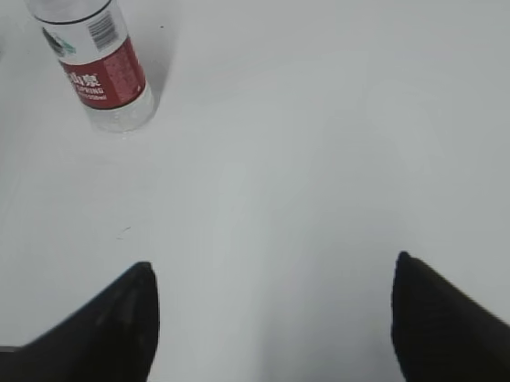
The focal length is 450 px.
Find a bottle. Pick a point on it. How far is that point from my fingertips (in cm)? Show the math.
Where the fingertips would meet: pixel (274, 289), depth ≈ 12.1 cm
Bottle: pixel (82, 24), depth ≈ 33.3 cm
Ahead = object depth - fingertip depth = 33.3 - 12.1 = 21.2 cm
Right of the fingertips ≈ -14.3 cm
Down from the fingertips ≈ -15.1 cm
Total distance = √(ahead² + right² + down²) = √(21.2² + (-14.3)² + (-15.1)²) = 29.7 cm
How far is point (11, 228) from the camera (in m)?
0.375
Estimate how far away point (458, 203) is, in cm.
37.1
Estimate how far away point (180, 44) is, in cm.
49.7
